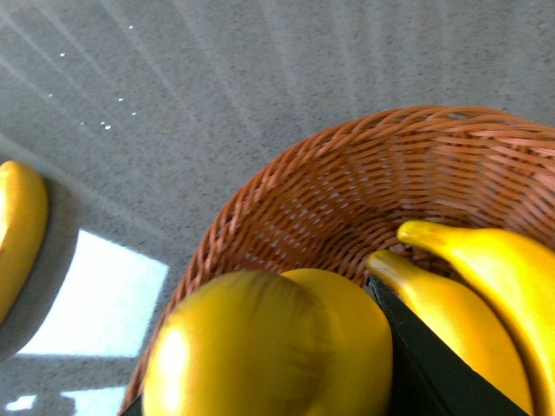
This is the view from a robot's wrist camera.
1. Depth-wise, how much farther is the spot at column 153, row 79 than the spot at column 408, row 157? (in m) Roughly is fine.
approximately 0.18 m
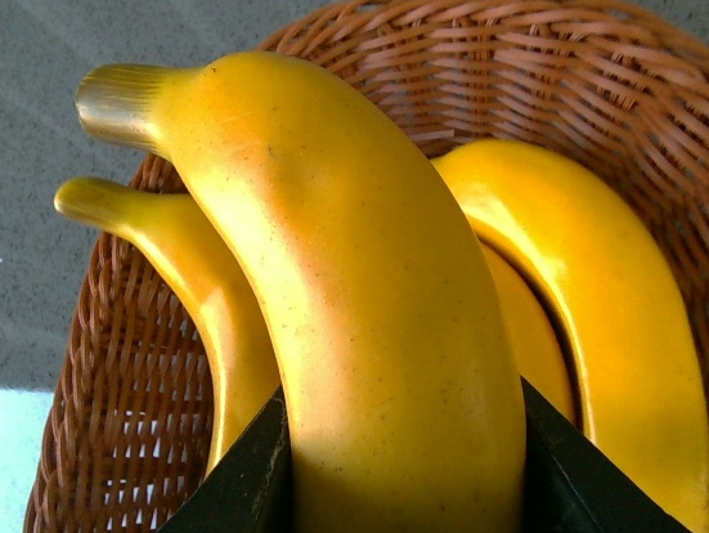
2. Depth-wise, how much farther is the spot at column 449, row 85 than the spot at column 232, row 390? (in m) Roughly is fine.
approximately 0.04 m
